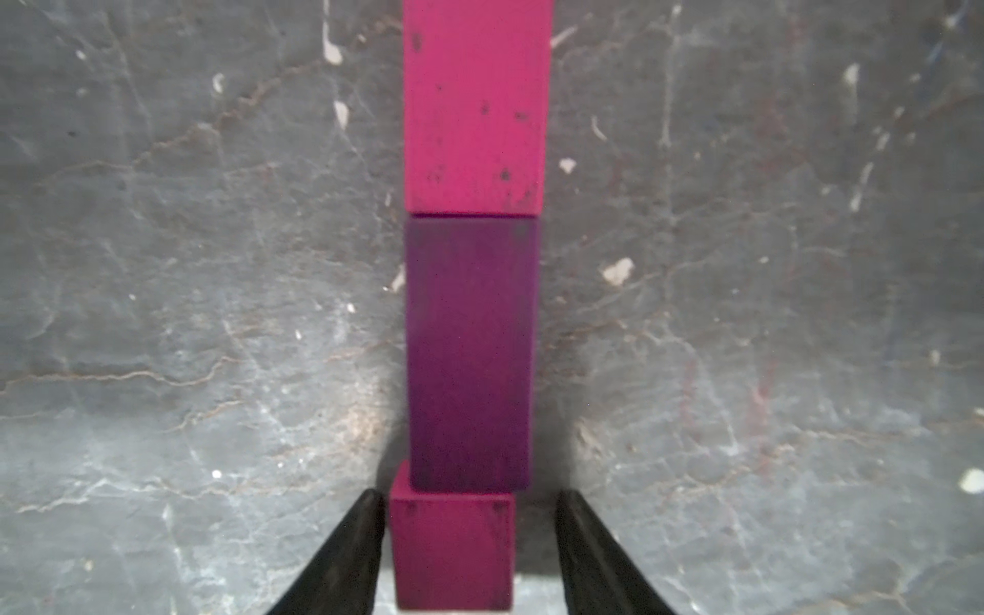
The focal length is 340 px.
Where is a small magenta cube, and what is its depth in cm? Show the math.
Pixel: (452, 554)
Edge pixels: (391, 536), (515, 536)
Span in the image = 515 - 391 = 124 px
Physical span ~ 3.0 cm
Distance = focal length * physical span / span in the image = 340 * 3.0 / 124 = 8.2 cm
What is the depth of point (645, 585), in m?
0.062
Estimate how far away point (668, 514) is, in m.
0.097
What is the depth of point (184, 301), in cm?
9.1
